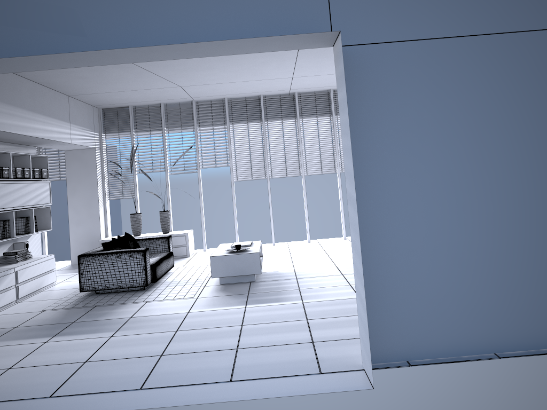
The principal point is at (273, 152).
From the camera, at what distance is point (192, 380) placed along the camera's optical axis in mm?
3199

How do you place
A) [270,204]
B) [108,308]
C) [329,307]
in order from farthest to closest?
[270,204], [108,308], [329,307]

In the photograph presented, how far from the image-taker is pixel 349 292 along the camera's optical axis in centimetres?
520

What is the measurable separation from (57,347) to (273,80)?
5.45 metres

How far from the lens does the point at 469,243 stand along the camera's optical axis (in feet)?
10.7

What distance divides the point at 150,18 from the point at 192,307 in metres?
3.19

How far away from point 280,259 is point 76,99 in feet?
15.2

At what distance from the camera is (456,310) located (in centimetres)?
325

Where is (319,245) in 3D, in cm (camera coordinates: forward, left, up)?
(894, -87, -176)

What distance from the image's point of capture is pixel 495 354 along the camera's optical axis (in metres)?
3.21

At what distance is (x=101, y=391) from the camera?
3.15 metres

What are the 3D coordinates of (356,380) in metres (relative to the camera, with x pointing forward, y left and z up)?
(3.00, -0.53, -1.45)

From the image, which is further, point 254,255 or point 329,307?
point 254,255

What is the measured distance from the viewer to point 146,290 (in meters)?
6.21

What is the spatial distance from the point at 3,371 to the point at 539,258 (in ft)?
13.4

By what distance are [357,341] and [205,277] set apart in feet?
11.3

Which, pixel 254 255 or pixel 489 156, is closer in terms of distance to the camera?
pixel 489 156

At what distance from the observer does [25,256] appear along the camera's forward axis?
676cm

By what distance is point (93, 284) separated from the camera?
609cm

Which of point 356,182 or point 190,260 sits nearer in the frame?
point 356,182

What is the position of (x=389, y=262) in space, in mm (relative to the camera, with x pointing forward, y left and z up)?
(3267, -802, -762)

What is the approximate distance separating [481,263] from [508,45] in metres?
1.55

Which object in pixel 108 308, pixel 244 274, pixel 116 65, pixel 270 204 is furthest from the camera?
pixel 270 204
